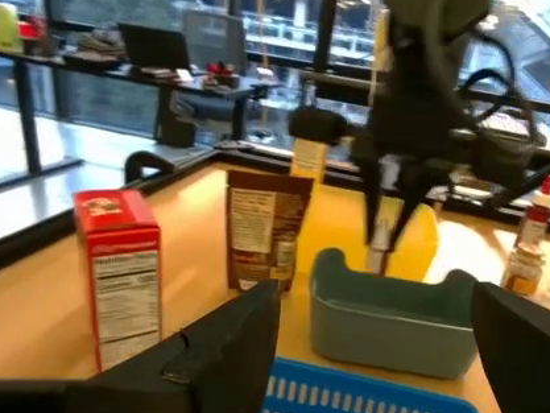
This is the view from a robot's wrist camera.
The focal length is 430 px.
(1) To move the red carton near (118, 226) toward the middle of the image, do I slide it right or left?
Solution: right
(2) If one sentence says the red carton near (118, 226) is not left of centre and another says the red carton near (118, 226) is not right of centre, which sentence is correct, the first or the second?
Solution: the second
